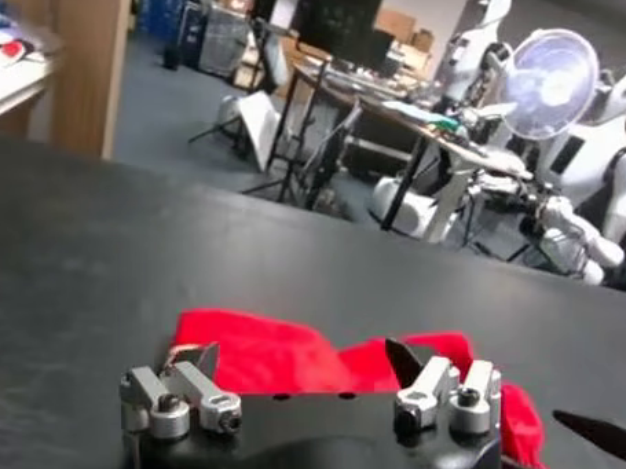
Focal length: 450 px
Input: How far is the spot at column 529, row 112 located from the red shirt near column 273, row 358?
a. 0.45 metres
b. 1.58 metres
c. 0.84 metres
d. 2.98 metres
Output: b. 1.58 metres
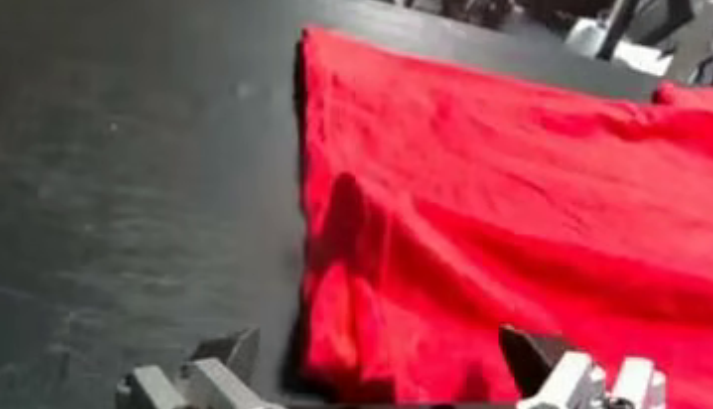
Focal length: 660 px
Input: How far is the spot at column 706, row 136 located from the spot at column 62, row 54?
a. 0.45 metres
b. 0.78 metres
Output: a. 0.45 metres
